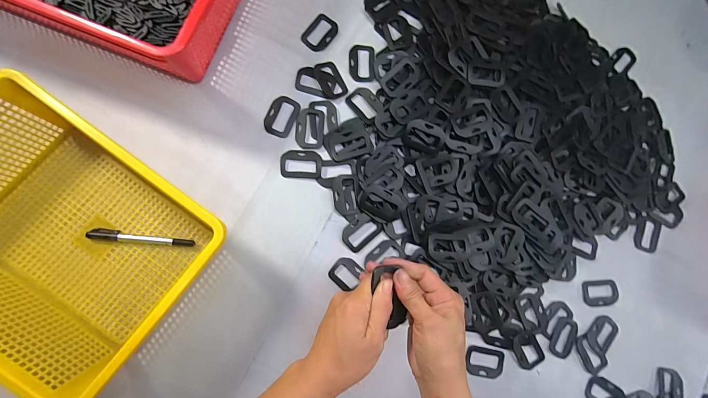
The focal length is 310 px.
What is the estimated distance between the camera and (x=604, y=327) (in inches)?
19.68

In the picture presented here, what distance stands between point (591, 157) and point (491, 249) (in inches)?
9.34

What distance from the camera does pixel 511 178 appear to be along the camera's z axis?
466 millimetres

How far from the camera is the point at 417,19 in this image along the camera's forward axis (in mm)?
503

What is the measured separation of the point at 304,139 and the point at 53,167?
1.104 ft

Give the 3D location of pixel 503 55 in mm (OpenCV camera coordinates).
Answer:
(239, -230, 490)

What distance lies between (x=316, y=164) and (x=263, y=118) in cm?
10.5

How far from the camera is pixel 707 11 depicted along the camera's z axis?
1.924 ft

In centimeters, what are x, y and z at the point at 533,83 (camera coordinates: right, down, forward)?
(28.8, -18.6, 49.2)

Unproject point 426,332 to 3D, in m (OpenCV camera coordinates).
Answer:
(0.064, 0.117, 0.269)

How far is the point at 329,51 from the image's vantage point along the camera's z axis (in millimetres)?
488

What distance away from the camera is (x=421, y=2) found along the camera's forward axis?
504mm

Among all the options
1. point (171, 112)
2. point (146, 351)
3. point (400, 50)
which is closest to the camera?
point (146, 351)

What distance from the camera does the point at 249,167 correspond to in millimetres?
455

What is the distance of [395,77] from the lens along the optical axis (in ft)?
1.570

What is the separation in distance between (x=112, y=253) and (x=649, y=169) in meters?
0.844

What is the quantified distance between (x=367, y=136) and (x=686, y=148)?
578 millimetres

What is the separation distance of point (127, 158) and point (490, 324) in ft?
1.735

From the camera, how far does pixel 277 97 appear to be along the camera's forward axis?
1.527 feet

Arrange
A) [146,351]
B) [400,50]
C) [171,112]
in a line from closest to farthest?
1. [146,351]
2. [171,112]
3. [400,50]

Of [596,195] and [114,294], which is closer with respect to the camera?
[114,294]

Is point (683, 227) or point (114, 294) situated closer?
point (114, 294)
